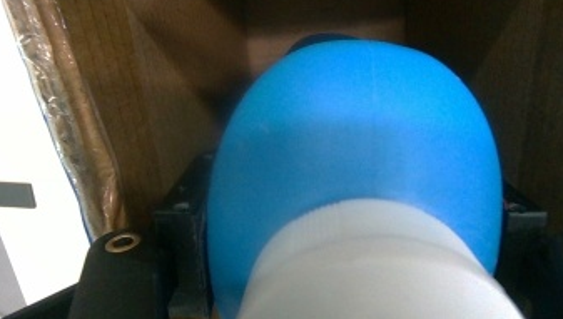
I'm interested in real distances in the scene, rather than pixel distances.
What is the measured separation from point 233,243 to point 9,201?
1.075 feet

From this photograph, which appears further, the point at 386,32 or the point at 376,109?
the point at 386,32

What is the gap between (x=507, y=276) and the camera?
0.255ft

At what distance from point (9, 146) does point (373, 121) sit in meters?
0.326

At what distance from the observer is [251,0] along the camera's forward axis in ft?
0.744

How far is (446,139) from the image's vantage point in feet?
0.224

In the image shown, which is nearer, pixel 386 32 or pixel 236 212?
pixel 236 212

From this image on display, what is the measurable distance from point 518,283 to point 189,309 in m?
0.071

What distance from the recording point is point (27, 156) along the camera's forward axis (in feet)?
0.972

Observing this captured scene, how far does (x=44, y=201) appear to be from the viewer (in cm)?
31.3

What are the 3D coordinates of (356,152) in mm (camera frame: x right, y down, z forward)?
(14, -1, 67)

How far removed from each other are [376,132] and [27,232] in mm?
363

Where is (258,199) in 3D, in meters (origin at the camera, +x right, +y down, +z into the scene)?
(-0.004, 0.008, 0.071)

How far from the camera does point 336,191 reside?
0.221 feet

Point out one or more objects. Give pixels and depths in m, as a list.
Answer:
- bottle (355, 191): 0.067 m

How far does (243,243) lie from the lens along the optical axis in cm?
7.3

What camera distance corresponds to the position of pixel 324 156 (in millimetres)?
67

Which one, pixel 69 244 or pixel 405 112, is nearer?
pixel 405 112
